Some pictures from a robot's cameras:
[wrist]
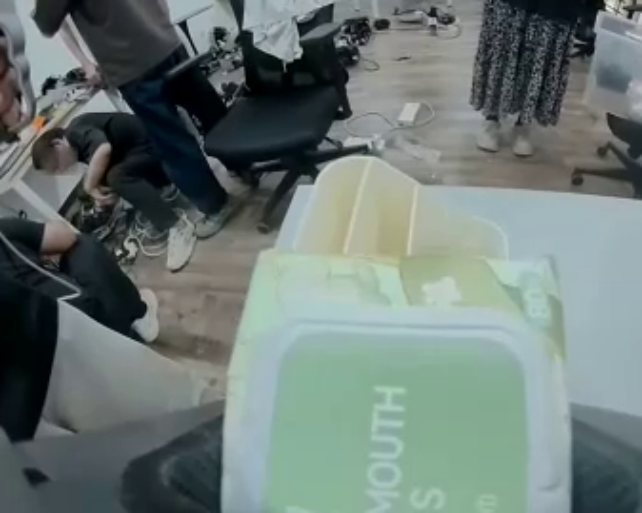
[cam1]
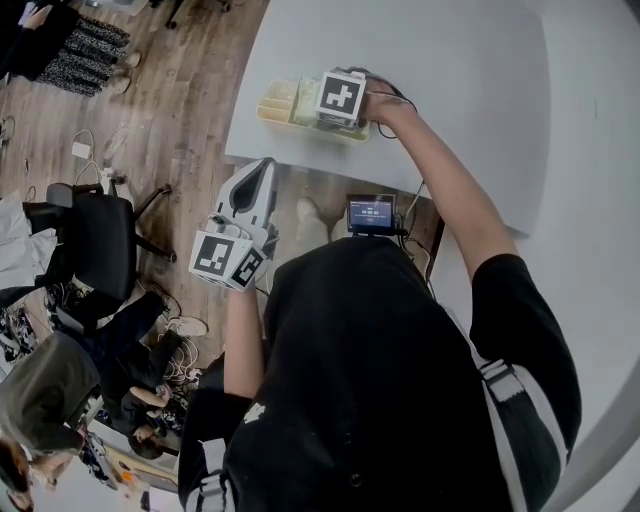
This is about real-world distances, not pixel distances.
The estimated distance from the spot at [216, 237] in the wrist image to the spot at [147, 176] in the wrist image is 63cm.
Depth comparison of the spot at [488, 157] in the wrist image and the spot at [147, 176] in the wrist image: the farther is the spot at [147, 176] in the wrist image.
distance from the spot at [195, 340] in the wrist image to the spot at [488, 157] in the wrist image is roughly 167cm
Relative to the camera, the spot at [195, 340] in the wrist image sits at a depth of 120cm.
